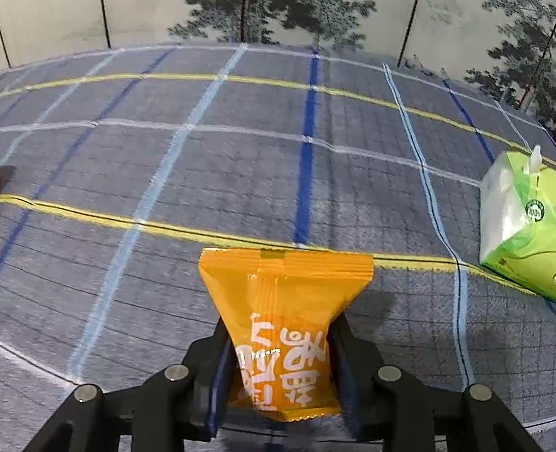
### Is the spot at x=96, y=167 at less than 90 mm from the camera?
no

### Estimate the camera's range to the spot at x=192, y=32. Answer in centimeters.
About 77.6 cm.

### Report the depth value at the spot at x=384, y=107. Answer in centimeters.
Its depth is about 30.8 cm.

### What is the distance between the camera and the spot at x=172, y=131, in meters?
About 0.248 m from the camera.

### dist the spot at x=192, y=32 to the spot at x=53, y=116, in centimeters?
68.4 cm or so.

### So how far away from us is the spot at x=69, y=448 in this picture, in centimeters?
Estimated at 4.5 cm.

